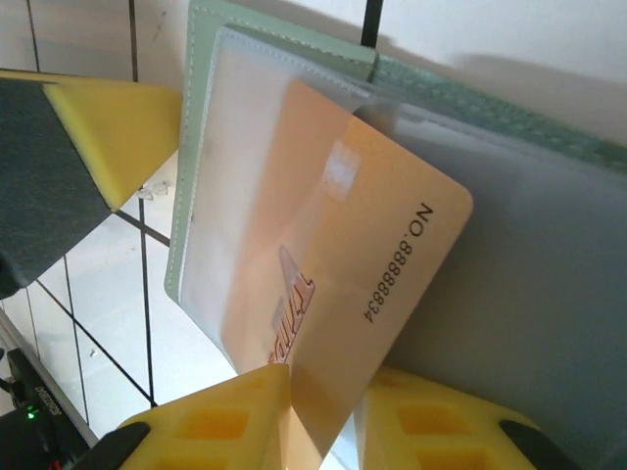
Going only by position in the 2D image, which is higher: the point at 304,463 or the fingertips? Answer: the fingertips
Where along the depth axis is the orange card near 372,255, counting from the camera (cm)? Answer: 6.9 centimetres
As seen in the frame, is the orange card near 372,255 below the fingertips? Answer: no
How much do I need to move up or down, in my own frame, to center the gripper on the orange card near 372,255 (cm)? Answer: up: 3.9 centimetres
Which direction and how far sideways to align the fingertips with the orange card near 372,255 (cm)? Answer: right: 0.9 centimetres
